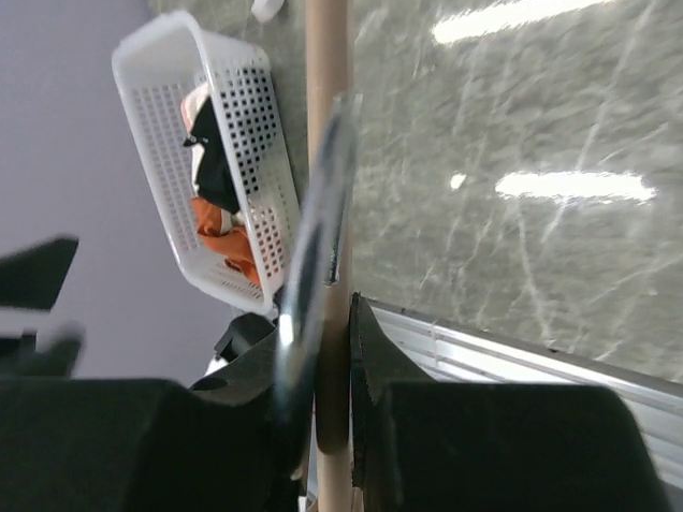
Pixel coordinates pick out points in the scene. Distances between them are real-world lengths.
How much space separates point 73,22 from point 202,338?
56.4 cm

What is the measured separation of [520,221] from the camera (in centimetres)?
35.7

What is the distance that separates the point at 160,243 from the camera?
75.2cm

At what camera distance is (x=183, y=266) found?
0.684m

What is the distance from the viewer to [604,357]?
34.8cm

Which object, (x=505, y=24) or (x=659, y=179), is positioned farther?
(x=505, y=24)

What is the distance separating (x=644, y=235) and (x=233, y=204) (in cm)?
39.1

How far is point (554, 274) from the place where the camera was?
0.352 m

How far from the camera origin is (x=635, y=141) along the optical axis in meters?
0.276

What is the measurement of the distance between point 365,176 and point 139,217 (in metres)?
0.452

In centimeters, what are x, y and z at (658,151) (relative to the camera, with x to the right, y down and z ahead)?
(20.8, -6.8, 26.9)

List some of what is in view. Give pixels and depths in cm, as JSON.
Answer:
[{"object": "tan strip", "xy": [325, 105], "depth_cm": 9.7}, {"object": "basket", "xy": [261, 137], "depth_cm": 49.6}]

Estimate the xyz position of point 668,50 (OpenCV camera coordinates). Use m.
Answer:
(0.197, -0.124, 0.248)

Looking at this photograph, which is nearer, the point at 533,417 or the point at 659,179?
the point at 533,417

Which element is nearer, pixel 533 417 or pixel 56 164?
pixel 533 417

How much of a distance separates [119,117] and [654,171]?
28.17 inches

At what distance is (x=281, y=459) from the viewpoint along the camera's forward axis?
7.3 centimetres

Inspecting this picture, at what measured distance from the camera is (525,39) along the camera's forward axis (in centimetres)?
30.0
